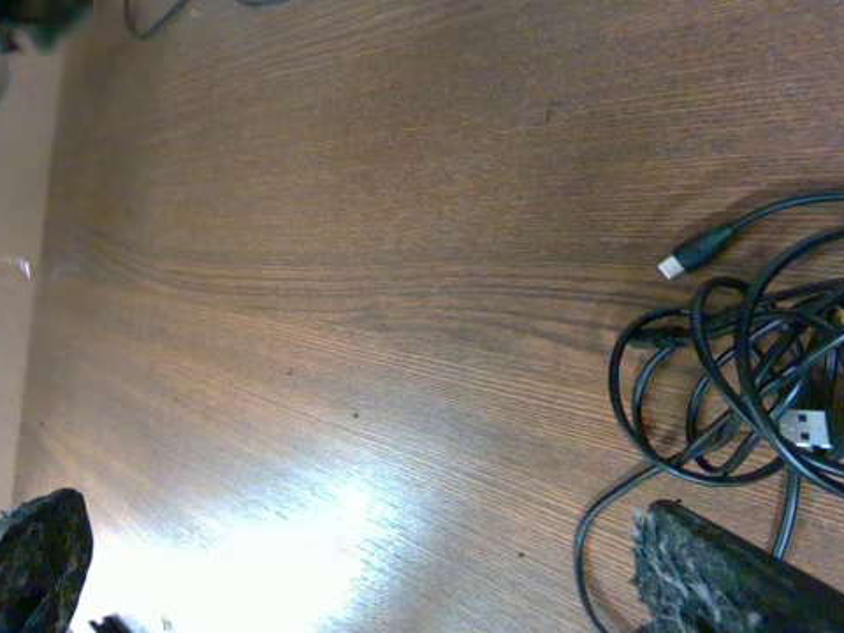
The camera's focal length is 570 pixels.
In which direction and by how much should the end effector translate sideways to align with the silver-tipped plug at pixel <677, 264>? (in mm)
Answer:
Just about 118 mm to the right.
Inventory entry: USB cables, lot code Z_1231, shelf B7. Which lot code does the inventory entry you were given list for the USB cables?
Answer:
The lot code listed is Z_1231.
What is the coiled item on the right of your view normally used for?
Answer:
It is normally used to connect electronic devices for charging or transferring data.
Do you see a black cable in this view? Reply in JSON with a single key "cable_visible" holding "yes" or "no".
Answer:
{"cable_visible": "yes"}
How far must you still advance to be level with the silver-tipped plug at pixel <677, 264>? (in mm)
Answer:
About 136 mm, forward only.
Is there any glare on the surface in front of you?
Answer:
Yes, a bright white glare washes out part of the surface near the bottom left.
